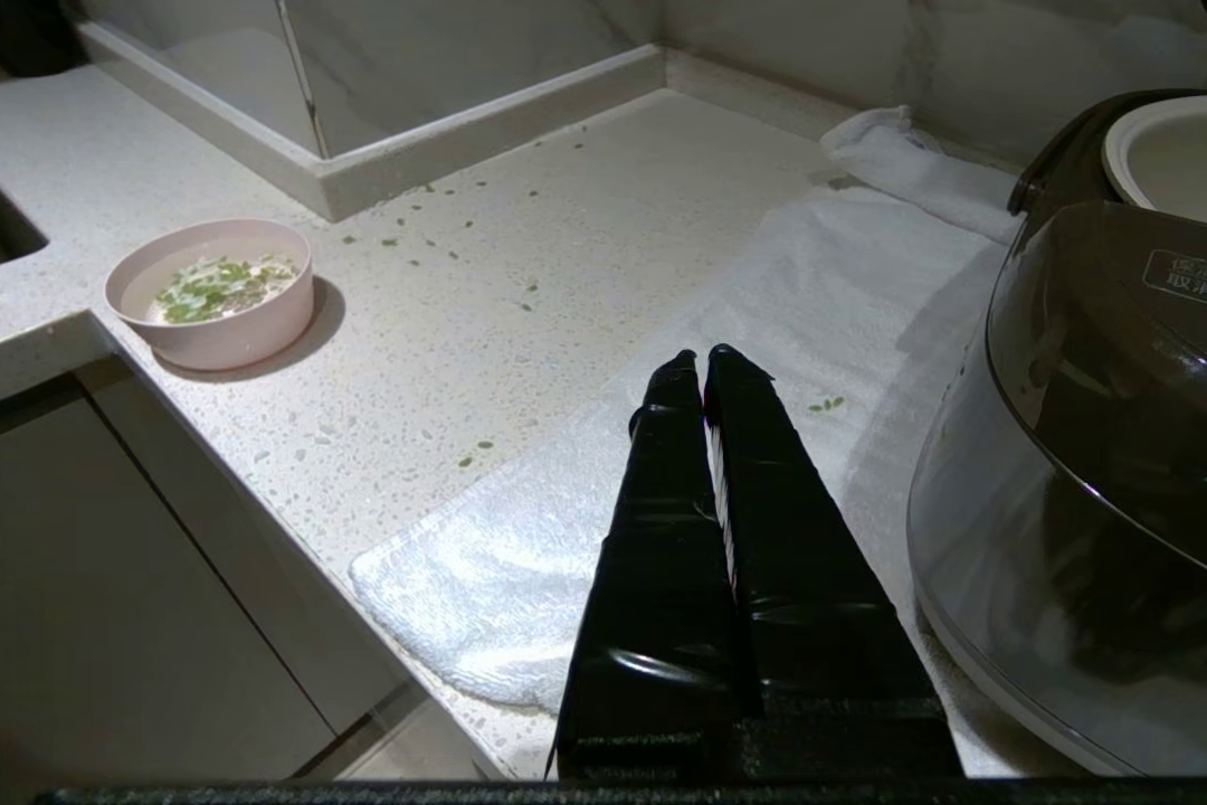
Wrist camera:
1. What would you say the width of the bowl at pixel column 216, row 344 is? In mm, please.
122 mm or so.
2. Camera distance of the towel at pixel column 846, row 300? In mm, please.
Around 514 mm.
